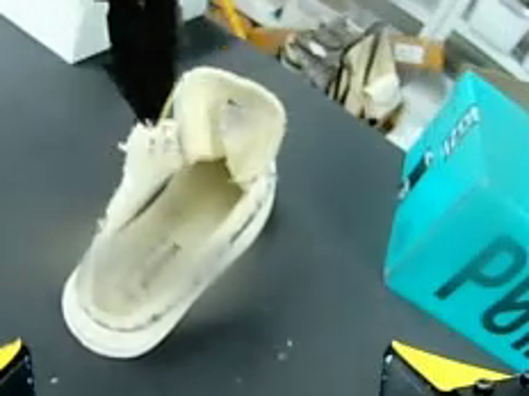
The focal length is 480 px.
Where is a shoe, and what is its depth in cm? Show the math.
Position in the image: (167, 226)
Opposite edges: (121, 358), (241, 78)
Size in pixels = √((241 − 121)² + (358 − 78)²) = 305 px
Physical size ≈ 21.8 cm
Distance from the camera = focal length × physical size ÷ size in pixels = 480 × 21.8 ÷ 305 = 34.3 cm
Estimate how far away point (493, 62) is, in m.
1.90
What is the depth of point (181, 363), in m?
0.33
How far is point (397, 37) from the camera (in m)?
1.95
